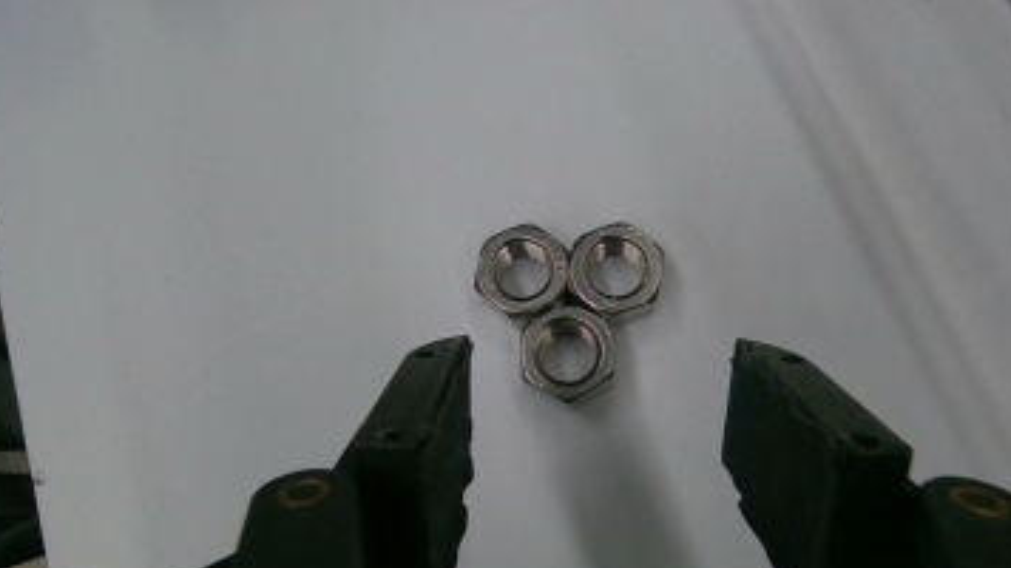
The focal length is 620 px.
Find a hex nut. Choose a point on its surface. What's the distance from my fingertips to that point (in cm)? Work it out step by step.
Where the fingertips would meet: pixel (587, 373), depth ≈ 11.2 cm
Hex nut: pixel (617, 239), depth ≈ 15.4 cm
Ahead = object depth − fingertip depth = 15.4 − 11.2 = 4.2 cm
Right of the fingertips ≈ 1.1 cm
Down from the fingertips ≈ -3.1 cm
Straight-line distance = √(ahead² + right² + down²) = √(4.2² + 1.1² + (-3.1)²) = 5.3 cm
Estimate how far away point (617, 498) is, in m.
0.146
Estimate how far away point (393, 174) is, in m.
0.171
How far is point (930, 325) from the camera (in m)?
0.147
